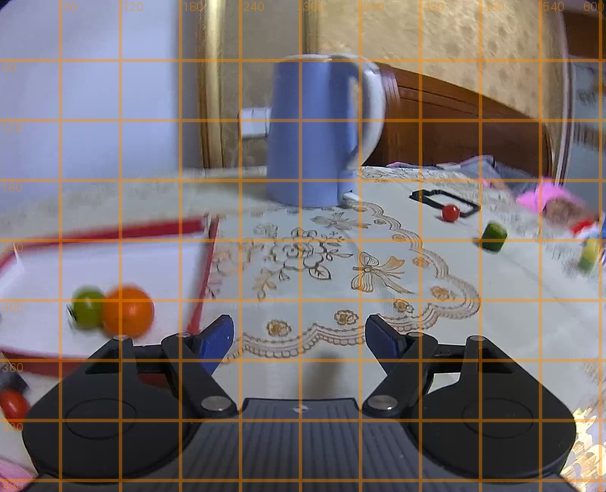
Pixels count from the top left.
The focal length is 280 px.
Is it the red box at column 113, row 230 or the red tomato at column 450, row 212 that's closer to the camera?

The red box.

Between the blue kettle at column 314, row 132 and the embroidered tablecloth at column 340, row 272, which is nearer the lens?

The embroidered tablecloth.

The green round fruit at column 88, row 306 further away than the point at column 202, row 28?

No.

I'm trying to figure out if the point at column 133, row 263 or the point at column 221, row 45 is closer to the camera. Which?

The point at column 133, row 263.

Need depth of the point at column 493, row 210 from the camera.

17.6 inches.

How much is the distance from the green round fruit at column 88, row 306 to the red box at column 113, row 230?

5.3 inches.

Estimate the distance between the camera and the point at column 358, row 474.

1.4 inches.

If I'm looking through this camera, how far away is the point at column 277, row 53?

30.1 inches.

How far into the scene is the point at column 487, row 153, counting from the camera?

47.2 inches.

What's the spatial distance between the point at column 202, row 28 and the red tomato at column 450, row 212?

34.1 inches.

